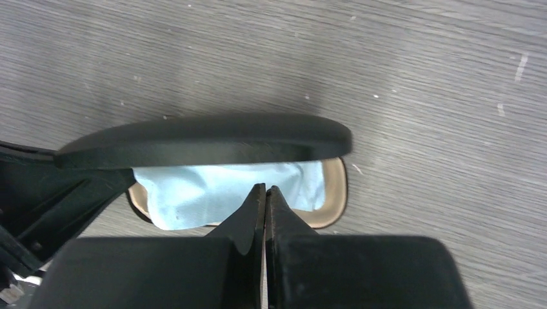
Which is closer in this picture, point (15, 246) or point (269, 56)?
point (15, 246)

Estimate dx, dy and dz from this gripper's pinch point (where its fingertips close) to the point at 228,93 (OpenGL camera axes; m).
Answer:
(-0.026, 0.063, -0.045)

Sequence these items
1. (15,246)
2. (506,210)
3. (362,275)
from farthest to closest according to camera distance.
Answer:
(506,210) > (15,246) > (362,275)

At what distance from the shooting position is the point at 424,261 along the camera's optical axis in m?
0.03

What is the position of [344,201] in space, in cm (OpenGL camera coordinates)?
(5.2, -3.0, -19.6)

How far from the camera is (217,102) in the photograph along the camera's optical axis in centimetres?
19.6

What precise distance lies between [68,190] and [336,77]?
180 mm

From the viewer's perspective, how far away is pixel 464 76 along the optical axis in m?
0.17

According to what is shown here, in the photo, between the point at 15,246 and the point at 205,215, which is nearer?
the point at 15,246

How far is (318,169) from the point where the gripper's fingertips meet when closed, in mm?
54

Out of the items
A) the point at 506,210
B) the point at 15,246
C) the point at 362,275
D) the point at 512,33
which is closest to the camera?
the point at 362,275

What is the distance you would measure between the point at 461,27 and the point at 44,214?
267mm

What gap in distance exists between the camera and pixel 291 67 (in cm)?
18.5

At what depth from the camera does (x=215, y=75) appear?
0.19m

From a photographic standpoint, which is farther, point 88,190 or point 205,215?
point 205,215

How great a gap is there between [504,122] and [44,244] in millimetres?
287

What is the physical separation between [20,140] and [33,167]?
0.356ft

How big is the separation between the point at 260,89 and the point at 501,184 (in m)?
0.17

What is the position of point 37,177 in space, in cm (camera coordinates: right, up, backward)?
(-12.7, -1.1, -15.1)

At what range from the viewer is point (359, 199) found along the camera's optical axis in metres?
0.20

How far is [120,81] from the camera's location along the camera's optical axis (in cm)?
20.2

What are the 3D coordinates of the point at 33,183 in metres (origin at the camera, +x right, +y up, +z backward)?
(-0.129, -0.014, -0.150)

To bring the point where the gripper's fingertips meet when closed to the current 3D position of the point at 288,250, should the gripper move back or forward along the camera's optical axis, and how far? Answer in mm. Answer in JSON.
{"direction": "back", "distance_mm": 114}

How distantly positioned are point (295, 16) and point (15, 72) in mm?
214

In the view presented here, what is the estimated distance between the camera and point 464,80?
0.568 feet

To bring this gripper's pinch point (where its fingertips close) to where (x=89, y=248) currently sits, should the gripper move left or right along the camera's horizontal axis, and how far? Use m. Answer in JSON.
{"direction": "left", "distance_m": 0.019}

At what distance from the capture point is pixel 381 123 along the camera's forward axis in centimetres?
18.6
